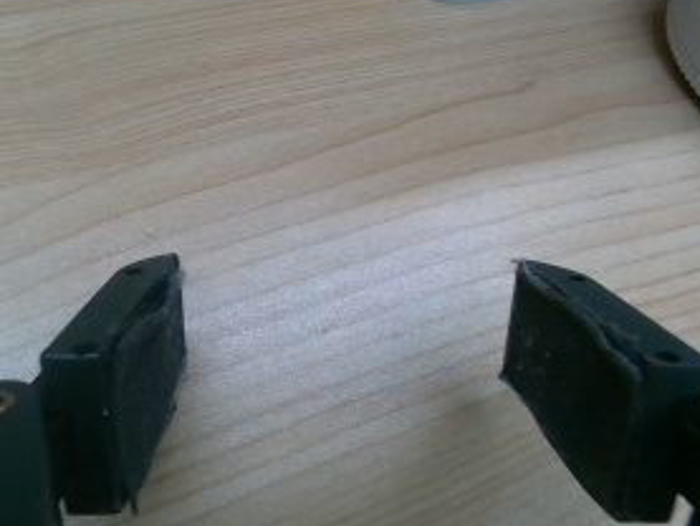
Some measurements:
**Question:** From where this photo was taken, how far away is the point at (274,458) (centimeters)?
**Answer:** About 10.0 cm from the camera.

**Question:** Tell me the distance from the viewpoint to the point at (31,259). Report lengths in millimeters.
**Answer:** The depth is 109 mm.

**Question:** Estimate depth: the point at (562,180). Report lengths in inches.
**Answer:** Approximately 6.0 in.

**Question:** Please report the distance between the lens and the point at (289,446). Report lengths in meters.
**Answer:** The camera is 0.101 m from the point at (289,446).

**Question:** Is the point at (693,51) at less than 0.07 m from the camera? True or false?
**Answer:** False.

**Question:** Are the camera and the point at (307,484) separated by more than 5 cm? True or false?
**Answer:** True.

